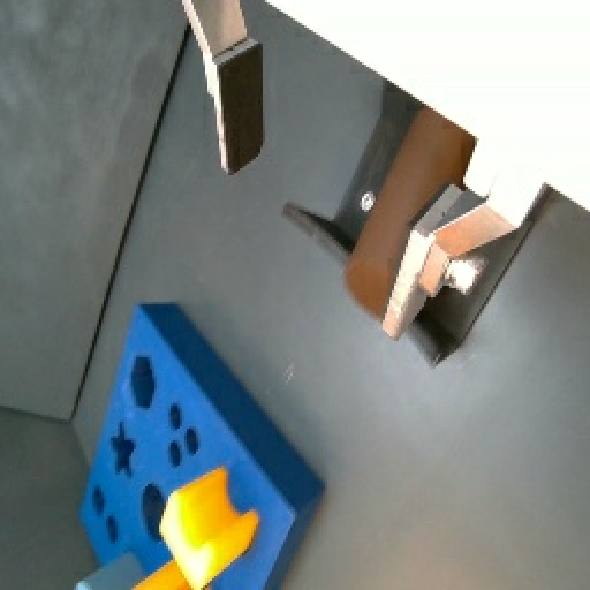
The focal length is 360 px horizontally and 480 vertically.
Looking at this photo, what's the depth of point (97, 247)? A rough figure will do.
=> 464 mm
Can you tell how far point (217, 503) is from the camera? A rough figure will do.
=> 290 mm
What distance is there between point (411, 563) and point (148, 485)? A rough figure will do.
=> 254 mm
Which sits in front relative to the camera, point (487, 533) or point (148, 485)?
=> point (487, 533)
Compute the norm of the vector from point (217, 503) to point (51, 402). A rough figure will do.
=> 376 mm
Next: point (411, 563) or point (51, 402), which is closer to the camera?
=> point (411, 563)
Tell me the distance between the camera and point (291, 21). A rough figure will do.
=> 328 mm
